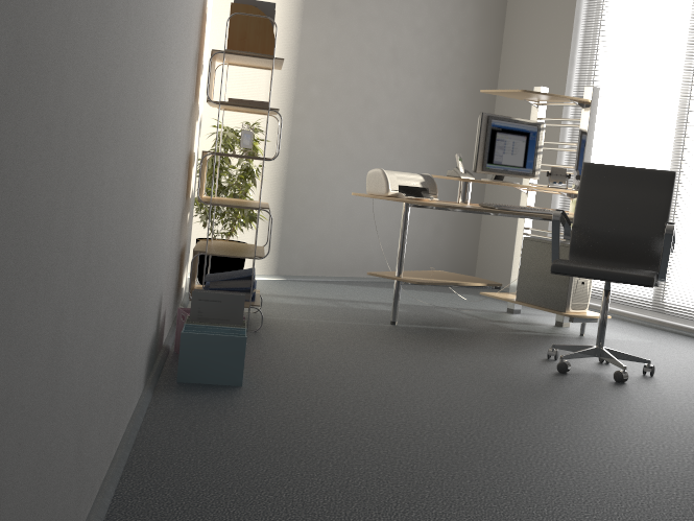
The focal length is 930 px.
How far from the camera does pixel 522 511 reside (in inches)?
98.8

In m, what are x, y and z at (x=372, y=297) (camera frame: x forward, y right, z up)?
(6.46, 0.18, -0.25)

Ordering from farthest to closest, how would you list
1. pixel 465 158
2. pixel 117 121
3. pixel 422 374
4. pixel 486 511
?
1. pixel 465 158
2. pixel 422 374
3. pixel 486 511
4. pixel 117 121

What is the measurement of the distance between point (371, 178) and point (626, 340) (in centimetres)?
189

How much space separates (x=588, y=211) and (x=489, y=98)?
126 inches

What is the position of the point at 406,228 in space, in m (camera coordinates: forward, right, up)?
(5.32, 0.34, 0.19)

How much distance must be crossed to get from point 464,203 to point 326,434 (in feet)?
9.27

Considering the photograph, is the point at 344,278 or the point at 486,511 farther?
the point at 344,278

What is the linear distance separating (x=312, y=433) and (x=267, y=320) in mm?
2104

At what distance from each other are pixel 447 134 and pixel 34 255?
646cm

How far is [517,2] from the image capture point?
301 inches

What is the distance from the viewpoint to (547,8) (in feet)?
24.1

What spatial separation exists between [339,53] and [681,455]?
4515mm

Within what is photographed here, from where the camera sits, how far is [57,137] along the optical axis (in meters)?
1.41

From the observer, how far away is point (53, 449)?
1635mm

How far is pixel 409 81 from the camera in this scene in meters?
7.31

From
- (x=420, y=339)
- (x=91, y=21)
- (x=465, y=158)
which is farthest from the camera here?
(x=465, y=158)

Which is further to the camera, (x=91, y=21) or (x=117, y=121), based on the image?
(x=117, y=121)

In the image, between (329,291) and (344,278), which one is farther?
(344,278)

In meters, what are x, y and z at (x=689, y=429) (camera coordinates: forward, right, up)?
(3.58, 1.35, -0.67)

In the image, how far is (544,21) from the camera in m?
7.36

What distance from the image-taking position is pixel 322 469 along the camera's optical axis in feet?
8.90

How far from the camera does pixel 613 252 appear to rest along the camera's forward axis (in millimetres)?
4728
